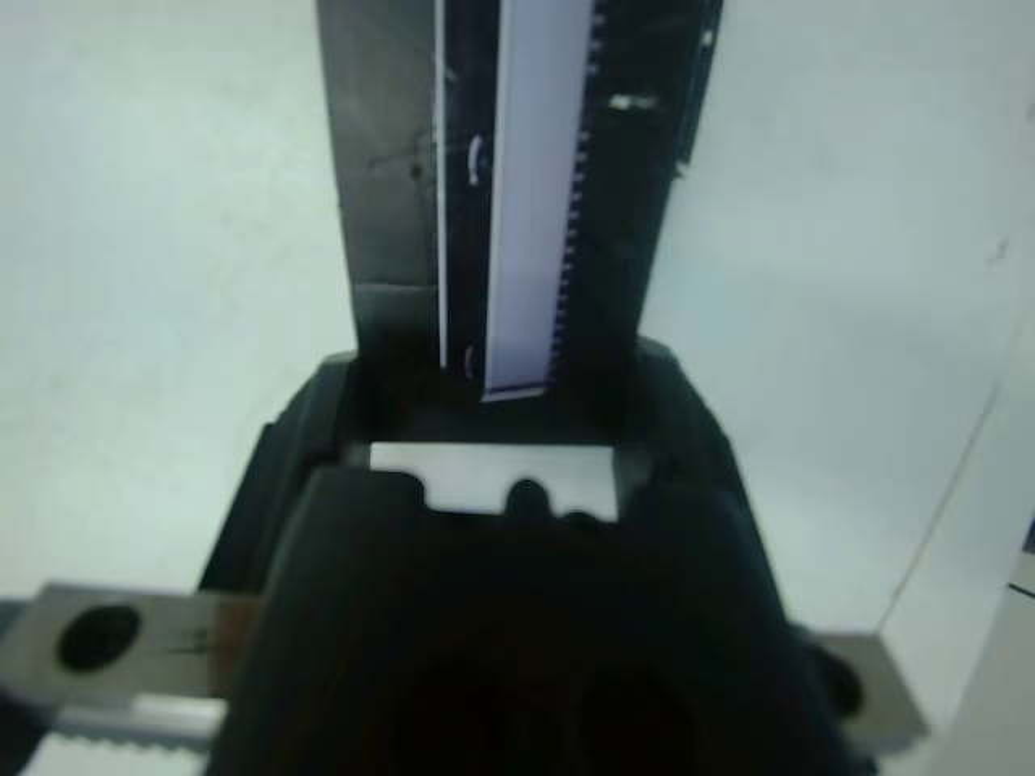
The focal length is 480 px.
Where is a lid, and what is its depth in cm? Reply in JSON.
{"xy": [518, 193], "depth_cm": 8.0}
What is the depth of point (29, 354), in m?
0.121
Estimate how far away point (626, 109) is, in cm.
7.4
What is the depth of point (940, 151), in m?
0.150
